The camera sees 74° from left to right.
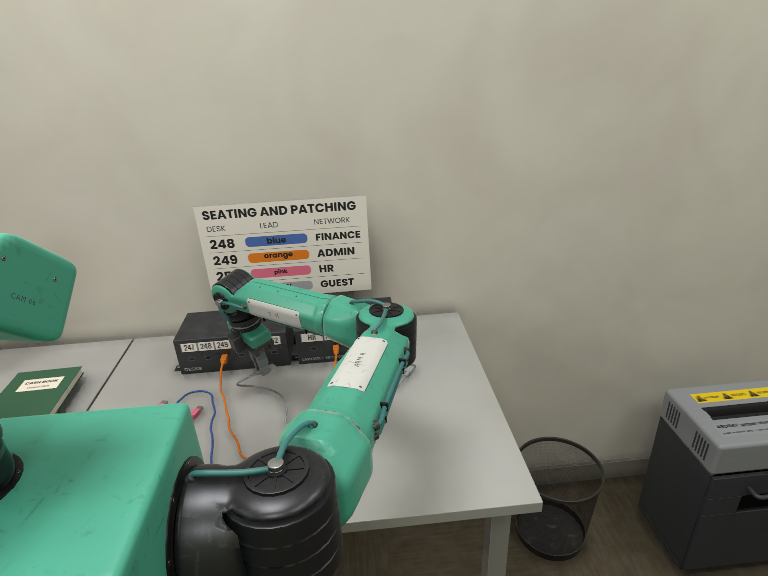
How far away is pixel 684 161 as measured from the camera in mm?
1370

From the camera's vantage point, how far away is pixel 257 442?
1.051 metres

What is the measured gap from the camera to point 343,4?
113.6 centimetres

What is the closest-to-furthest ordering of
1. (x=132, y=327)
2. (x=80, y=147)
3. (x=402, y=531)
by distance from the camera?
(x=80, y=147)
(x=132, y=327)
(x=402, y=531)

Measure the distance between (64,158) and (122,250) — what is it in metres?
0.253

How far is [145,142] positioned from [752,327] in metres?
1.855

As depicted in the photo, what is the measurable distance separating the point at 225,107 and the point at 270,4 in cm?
24.7

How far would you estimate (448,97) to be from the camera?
1.243 meters

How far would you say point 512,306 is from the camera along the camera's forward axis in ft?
4.996

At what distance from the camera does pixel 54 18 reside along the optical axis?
1100 mm

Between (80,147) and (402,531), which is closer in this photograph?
(80,147)

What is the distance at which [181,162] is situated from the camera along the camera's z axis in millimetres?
1255

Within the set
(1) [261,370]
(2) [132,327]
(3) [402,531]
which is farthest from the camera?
(3) [402,531]

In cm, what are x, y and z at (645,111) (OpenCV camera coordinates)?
(66.3, -44.7, 130.1)

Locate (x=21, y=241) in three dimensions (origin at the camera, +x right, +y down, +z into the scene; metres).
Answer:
(-0.263, -0.034, 0.373)

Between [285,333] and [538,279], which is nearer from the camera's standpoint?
[285,333]

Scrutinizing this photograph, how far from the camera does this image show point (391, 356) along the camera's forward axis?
74.5 centimetres

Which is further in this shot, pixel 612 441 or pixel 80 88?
pixel 612 441

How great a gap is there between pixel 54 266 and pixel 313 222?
0.899 metres

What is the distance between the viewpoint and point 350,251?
1331mm

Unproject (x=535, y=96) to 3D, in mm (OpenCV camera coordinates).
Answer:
(372, -470, 1261)

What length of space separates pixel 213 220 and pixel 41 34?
1.713 ft

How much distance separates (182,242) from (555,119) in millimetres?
1008
